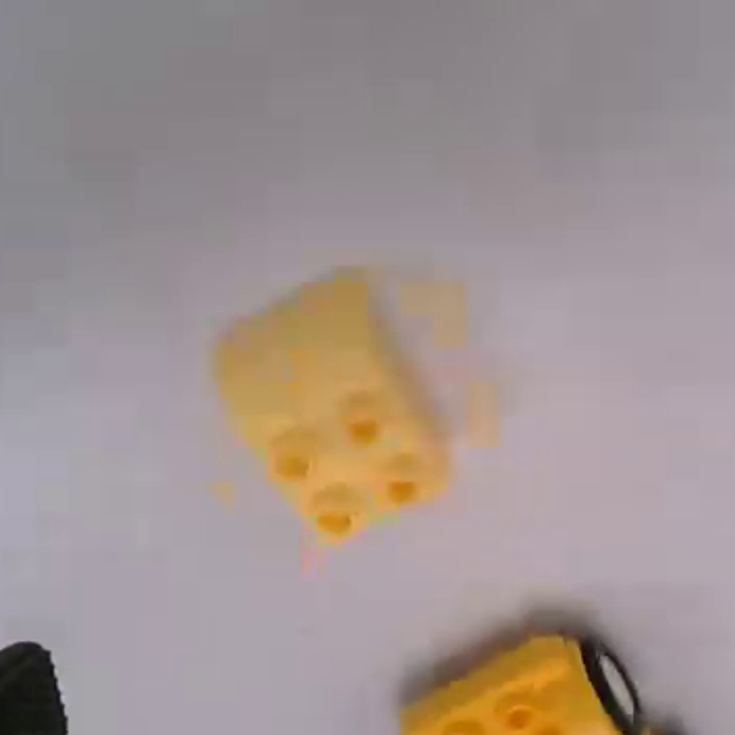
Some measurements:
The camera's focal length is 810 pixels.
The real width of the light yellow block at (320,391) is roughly 34 millimeters.
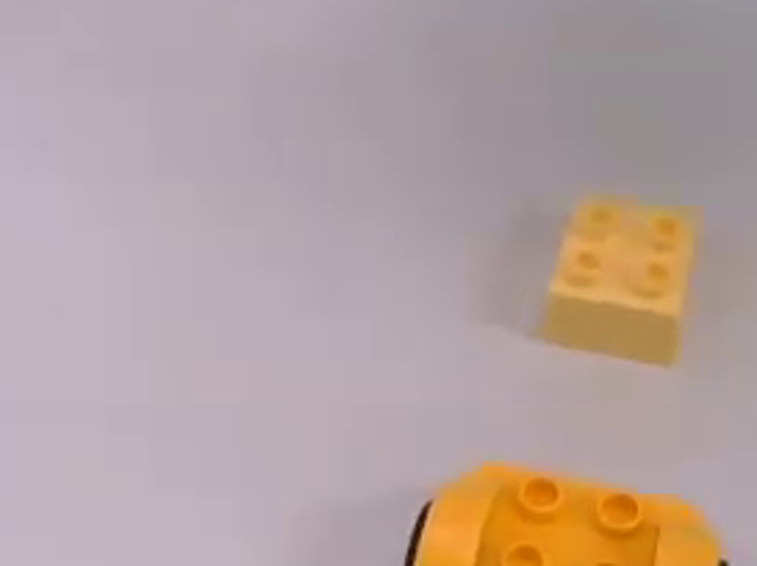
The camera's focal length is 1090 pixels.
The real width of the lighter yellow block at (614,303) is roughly 31 millimeters.
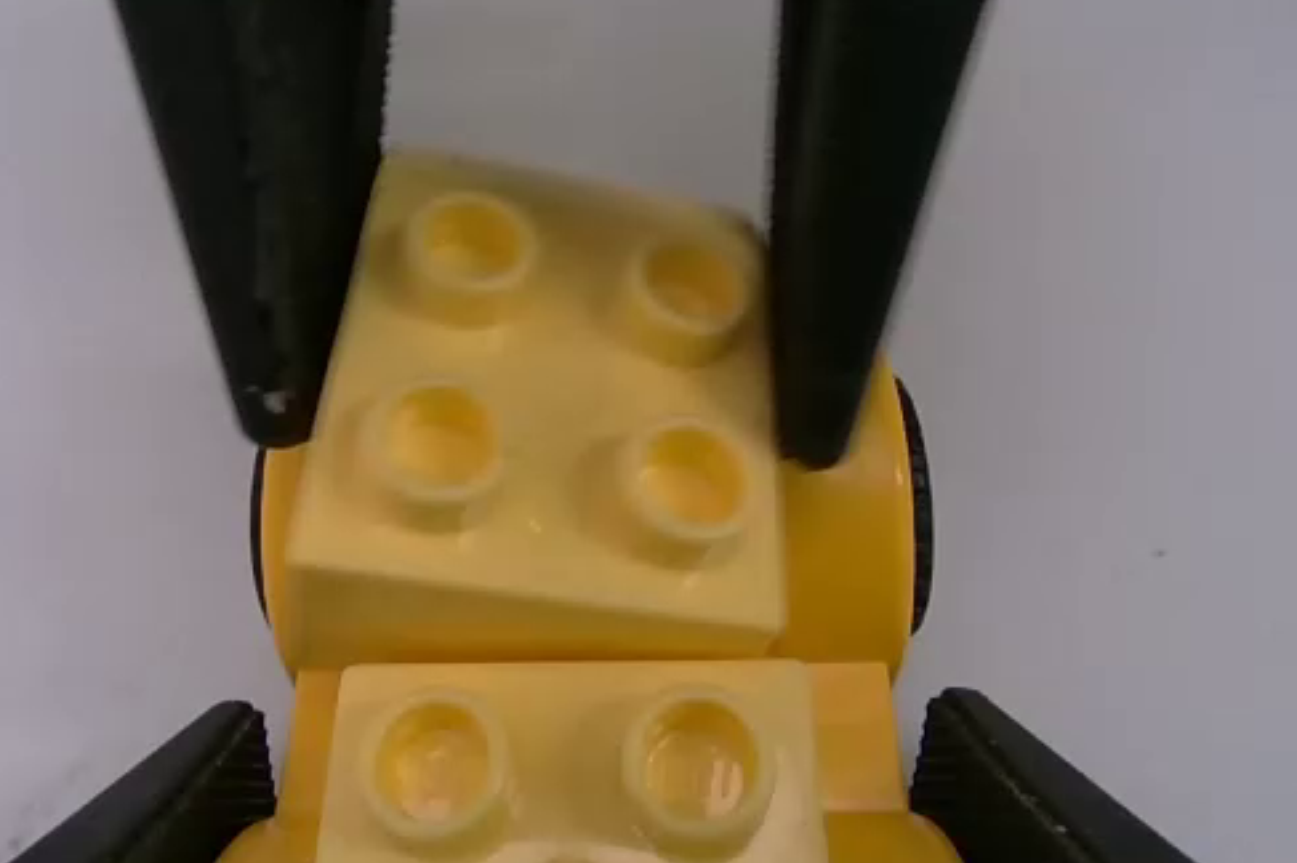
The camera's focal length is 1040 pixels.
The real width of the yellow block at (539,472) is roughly 32 millimeters.
